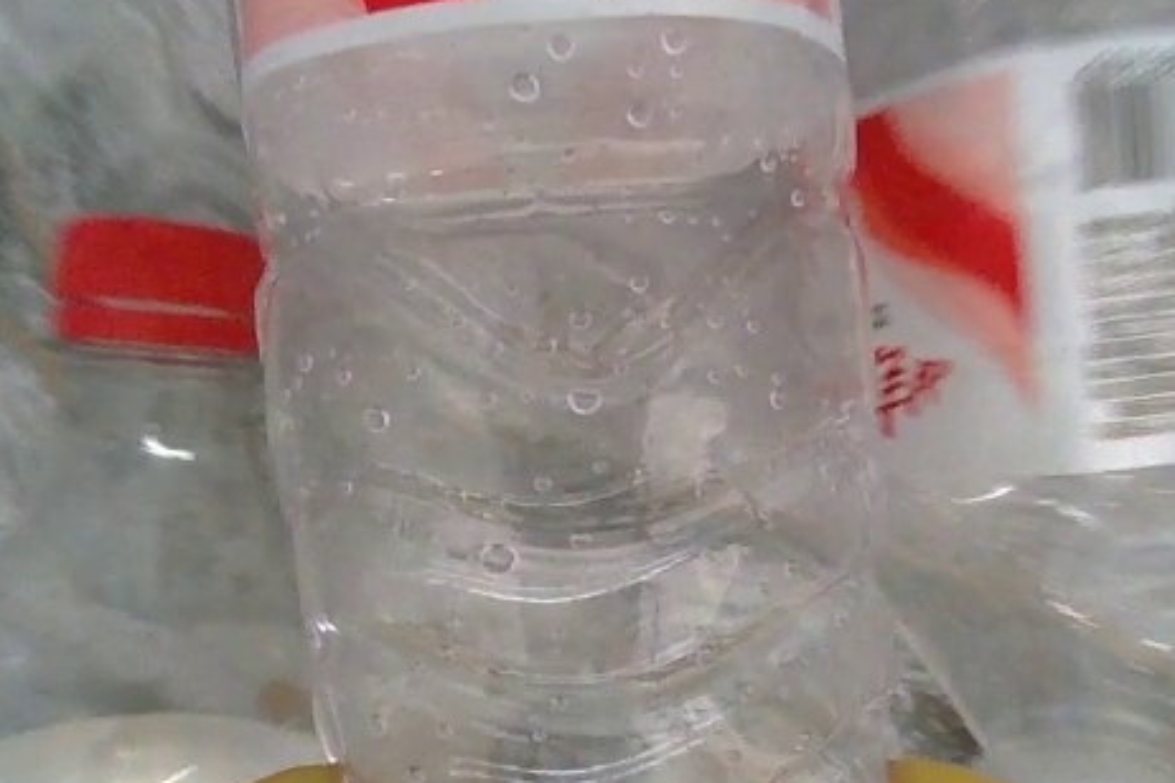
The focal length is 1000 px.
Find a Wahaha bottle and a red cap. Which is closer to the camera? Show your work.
Wahaha bottle: at (548, 105), depth ~ 8.0 cm
Red cap: at (146, 283), depth ~ 17.6 cm
Depths: 8.0 < 17.6
Closer to the camera: Wahaha bottle
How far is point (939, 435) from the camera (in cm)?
12.4
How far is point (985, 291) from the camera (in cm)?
11.7
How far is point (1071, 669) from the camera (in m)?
0.177
